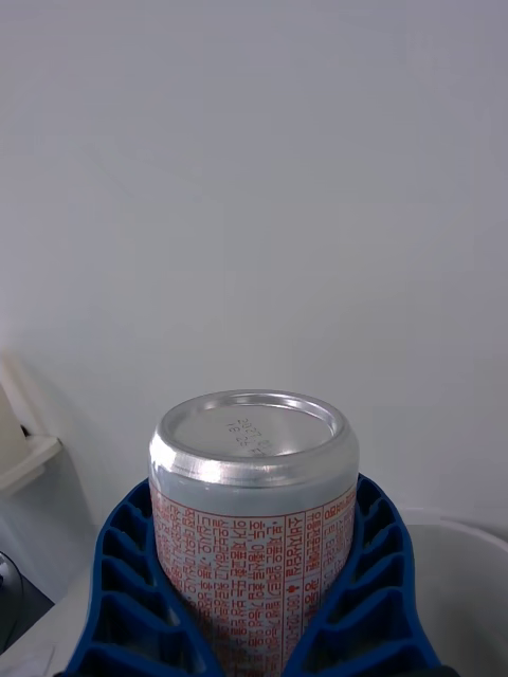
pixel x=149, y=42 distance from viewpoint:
286 mm
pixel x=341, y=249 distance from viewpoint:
265 mm
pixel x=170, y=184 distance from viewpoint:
321 mm
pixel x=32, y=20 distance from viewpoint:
339 mm
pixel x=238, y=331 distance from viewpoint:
338 mm
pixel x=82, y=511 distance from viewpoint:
643 mm
